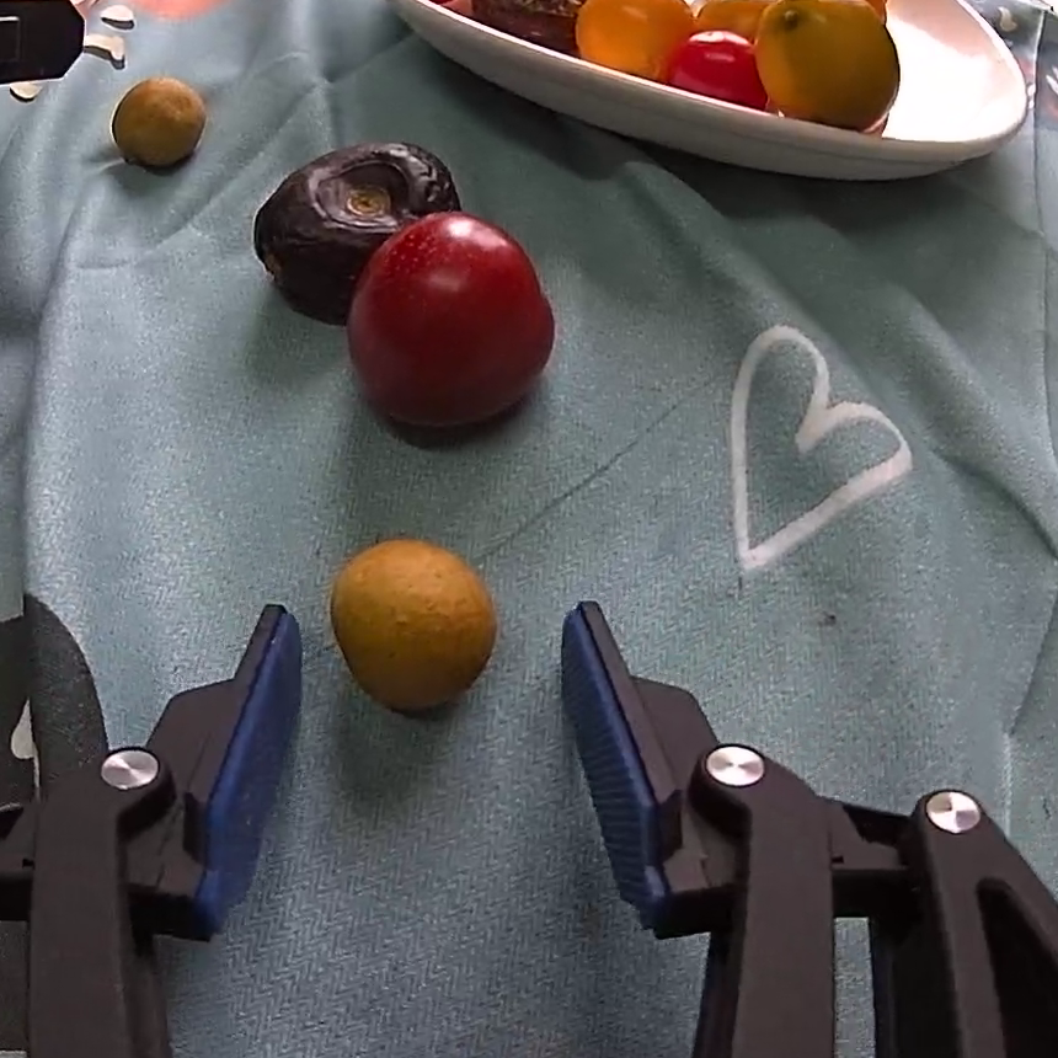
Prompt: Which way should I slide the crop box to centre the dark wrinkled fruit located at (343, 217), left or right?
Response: left

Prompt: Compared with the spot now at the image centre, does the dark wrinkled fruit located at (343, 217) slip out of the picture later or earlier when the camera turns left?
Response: later

